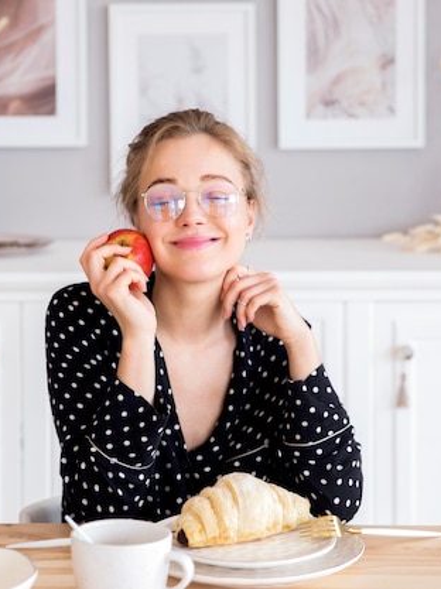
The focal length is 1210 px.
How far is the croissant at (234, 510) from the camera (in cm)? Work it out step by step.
Edges: (173, 530), (309, 503)
True size: about 15.1 cm
Apparent size = sqrt((309 - 173)^2 + (530 - 503)^2) = 139 px
Distance from the camera = focal length * true size / apparent size = 1210 * 15.1 / 139 = 131.4 cm
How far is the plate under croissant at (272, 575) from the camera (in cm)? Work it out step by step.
Edges: (195, 582), (364, 550)
True size: about 18.0 cm
Apparent size = sqrt((364 - 195)^2 + (582 - 550)^2) = 172 px
Distance from the camera = focal length * true size / apparent size = 1210 * 18.0 / 172 = 126.6 cm
